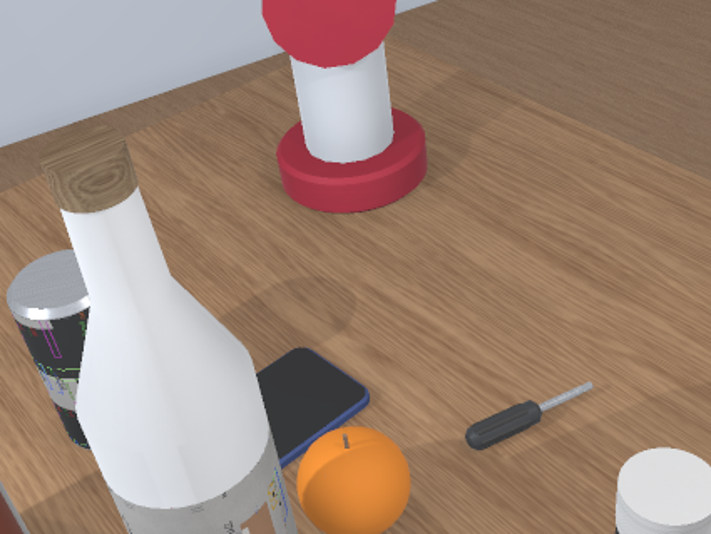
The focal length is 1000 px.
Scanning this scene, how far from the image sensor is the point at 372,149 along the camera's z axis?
837 mm

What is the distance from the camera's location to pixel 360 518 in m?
0.540

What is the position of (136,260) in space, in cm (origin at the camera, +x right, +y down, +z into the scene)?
(-8.0, -0.2, 37.0)

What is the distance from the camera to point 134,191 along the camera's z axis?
364 mm

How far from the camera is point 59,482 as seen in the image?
640 millimetres

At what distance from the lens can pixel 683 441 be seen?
60.1 centimetres

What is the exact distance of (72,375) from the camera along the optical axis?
2.003 ft

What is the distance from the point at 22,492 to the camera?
2.089 feet

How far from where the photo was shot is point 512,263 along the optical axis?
761mm

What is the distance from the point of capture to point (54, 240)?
864 millimetres
